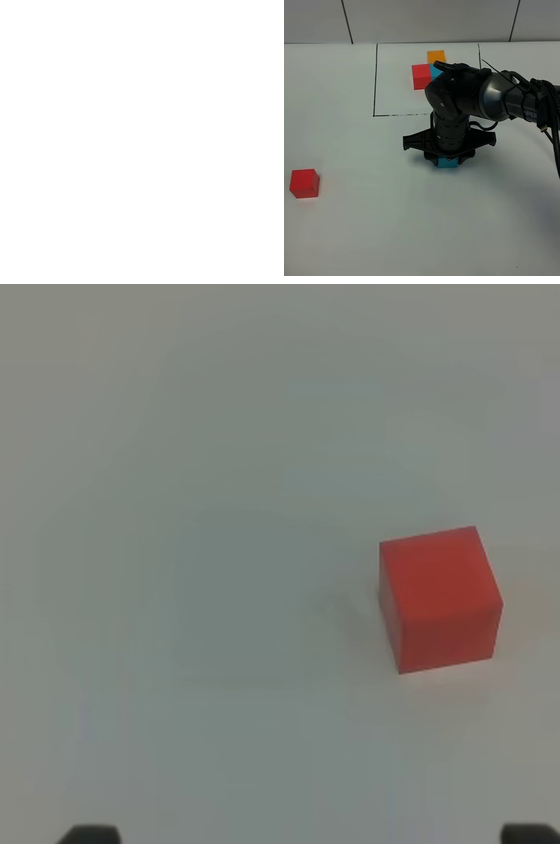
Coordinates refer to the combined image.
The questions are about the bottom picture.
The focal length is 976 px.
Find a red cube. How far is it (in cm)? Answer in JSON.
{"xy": [439, 598], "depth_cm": 36.3}
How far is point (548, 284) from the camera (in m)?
0.533
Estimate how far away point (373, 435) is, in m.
0.472
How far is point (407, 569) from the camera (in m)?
0.371
